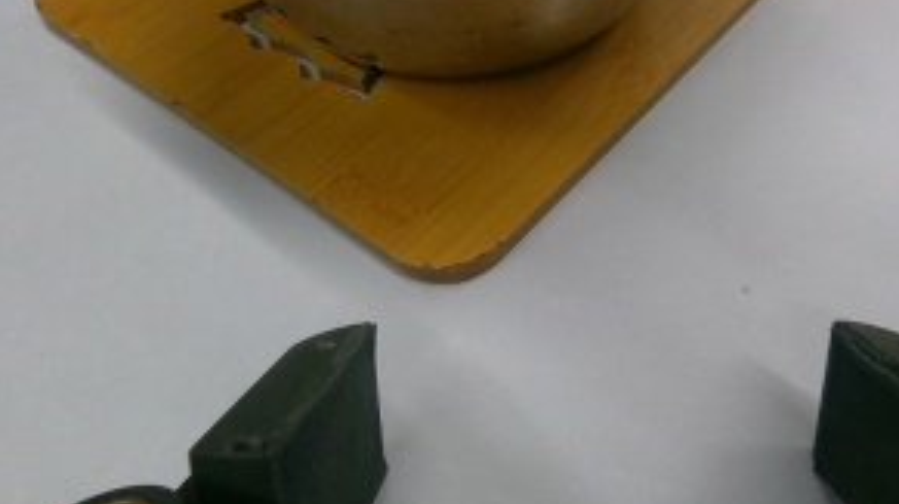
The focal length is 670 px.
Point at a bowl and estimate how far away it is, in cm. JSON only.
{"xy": [449, 10], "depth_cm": 12.0}
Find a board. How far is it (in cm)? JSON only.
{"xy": [434, 156], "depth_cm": 13.2}
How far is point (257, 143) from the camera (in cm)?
13.4
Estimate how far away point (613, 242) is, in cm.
12.5
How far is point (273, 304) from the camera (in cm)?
11.9
